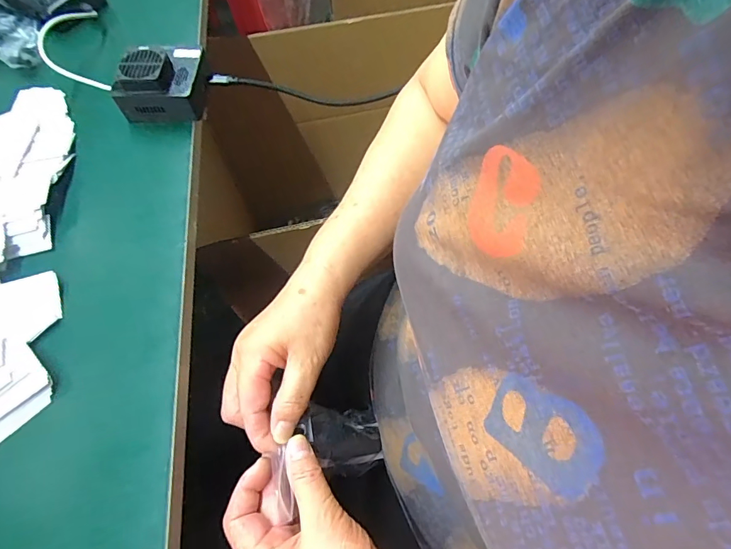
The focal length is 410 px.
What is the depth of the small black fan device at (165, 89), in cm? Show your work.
Edge pixels: (112, 84), (207, 84)
Physical size ~ 9.2 cm
Apparent size = 207 - 112 = 95 px
Distance from the camera = focal length * physical size / apparent size = 410 * 9.2 / 95 = 39.7 cm
